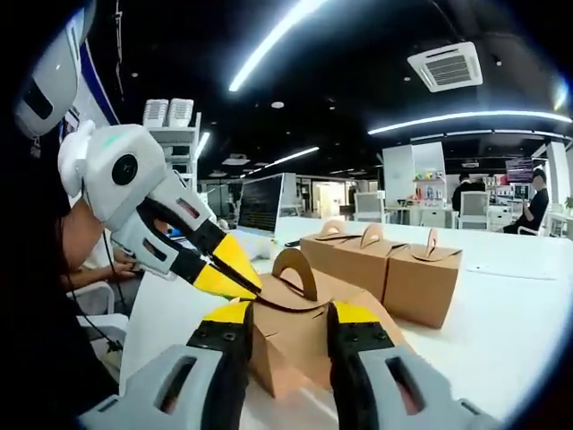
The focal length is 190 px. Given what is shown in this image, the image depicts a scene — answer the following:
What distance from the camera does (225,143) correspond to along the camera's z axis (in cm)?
444.1

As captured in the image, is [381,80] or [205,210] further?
[381,80]

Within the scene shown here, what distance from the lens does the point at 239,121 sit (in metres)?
3.438

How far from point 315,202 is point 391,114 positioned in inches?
125.24

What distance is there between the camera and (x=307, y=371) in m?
0.069

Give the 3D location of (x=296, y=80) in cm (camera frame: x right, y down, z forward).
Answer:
(10.0, -195.9, 220.9)

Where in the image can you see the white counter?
(501, 322)

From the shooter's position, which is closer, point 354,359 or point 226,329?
point 354,359

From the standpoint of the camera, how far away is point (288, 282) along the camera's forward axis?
15.7cm

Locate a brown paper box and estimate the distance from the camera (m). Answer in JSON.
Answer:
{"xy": [300, 336], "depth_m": 0.092}

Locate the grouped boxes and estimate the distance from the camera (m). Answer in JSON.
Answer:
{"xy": [385, 264], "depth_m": 0.215}

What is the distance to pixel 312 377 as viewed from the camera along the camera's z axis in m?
0.067

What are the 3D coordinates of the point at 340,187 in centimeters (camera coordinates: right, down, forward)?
(145.9, -82.1, 525.4)

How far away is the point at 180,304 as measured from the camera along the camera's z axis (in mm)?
249

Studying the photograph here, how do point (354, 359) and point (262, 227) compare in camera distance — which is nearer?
point (354, 359)

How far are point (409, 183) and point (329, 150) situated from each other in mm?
2347

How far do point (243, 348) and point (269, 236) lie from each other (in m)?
0.645

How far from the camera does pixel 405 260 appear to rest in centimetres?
19.5

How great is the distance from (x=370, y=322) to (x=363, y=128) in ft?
14.335

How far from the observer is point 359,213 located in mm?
2685
